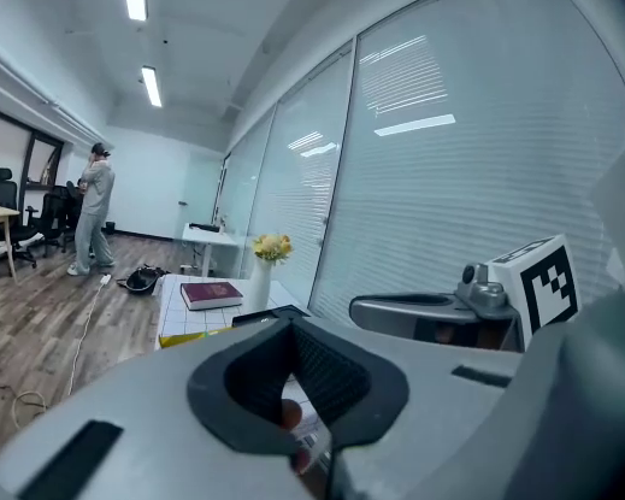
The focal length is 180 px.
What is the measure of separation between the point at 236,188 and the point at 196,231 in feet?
2.713

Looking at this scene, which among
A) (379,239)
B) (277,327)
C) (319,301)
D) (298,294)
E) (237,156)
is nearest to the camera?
(277,327)

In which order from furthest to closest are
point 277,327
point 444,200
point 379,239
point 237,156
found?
point 237,156 > point 379,239 > point 444,200 > point 277,327

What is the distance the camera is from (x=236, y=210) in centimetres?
215.8

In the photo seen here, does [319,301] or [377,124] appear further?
[319,301]

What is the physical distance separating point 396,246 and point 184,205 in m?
4.497

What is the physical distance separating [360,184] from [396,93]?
0.423 m

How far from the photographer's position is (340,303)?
2.508ft

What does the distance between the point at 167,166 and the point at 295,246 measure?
4.220 metres

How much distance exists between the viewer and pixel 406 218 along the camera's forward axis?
0.576 m

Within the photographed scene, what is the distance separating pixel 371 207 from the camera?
68.0 centimetres

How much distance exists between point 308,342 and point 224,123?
527.1 cm

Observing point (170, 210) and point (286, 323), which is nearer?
point (286, 323)

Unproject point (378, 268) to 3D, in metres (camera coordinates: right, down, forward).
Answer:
(0.236, 0.066, 0.645)

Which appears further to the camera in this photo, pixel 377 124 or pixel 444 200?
pixel 377 124

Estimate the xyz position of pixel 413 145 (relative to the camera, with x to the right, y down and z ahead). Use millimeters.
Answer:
(363, -353, 543)

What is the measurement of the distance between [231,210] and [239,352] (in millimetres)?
2605

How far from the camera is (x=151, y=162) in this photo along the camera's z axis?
2.841 meters

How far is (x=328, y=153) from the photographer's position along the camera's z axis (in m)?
0.874

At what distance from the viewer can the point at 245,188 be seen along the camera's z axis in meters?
1.974

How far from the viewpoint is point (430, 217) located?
1.690ft

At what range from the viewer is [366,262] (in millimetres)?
686

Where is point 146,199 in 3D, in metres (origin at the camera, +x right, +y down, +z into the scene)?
(-3.673, -1.062, 2.963)
